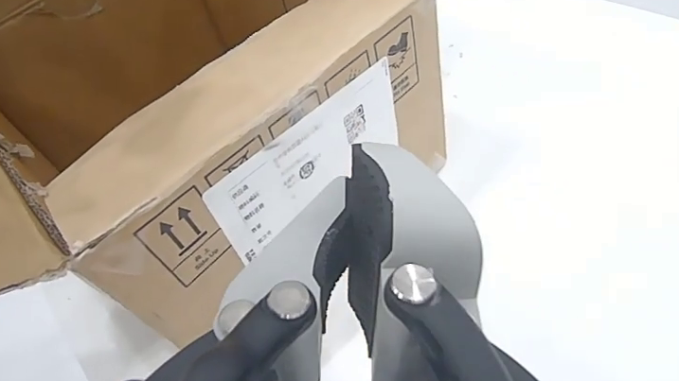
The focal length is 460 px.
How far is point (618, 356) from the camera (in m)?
0.26
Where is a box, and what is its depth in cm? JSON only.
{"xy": [77, 112], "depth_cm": 43.3}
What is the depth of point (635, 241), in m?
0.31
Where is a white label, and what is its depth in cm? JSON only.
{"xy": [258, 199], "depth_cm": 23.0}
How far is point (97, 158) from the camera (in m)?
0.24
